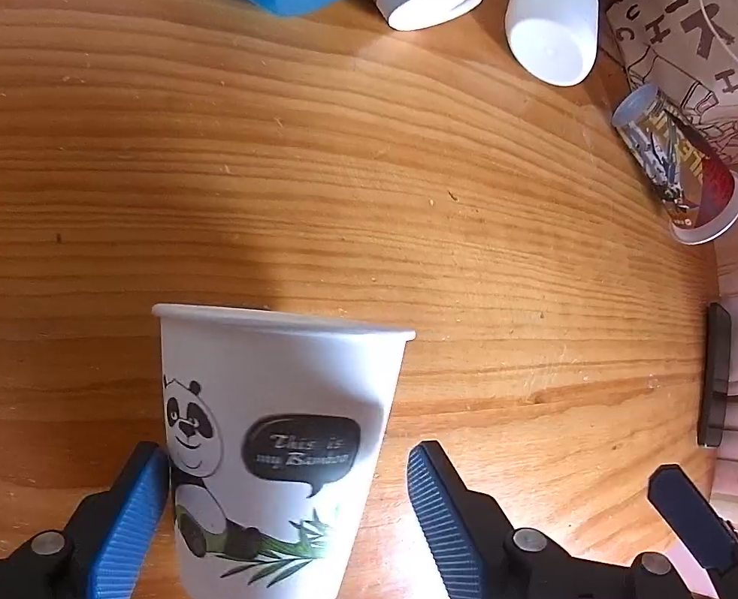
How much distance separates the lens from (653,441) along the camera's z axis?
0.312 meters

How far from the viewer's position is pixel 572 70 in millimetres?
245

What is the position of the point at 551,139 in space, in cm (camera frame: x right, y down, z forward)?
(12.0, -10.2, 26.9)

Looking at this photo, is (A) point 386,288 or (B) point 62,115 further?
(A) point 386,288

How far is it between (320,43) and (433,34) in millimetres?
77

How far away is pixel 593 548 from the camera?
0.264 metres

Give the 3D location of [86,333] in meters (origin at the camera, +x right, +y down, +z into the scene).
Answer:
(-0.091, 0.010, 0.130)

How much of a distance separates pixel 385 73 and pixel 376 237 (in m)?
0.086

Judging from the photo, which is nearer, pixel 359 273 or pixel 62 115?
pixel 62 115

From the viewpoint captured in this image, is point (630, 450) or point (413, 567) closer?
point (413, 567)

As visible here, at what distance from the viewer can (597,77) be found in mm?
328

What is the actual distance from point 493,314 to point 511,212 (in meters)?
0.057

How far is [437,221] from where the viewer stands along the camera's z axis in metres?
0.208

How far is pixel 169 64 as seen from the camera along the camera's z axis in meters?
0.153

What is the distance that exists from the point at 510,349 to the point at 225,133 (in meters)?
0.165

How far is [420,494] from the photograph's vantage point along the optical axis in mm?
109

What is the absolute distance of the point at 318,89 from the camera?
18.6cm

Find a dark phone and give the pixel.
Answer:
[718,371]
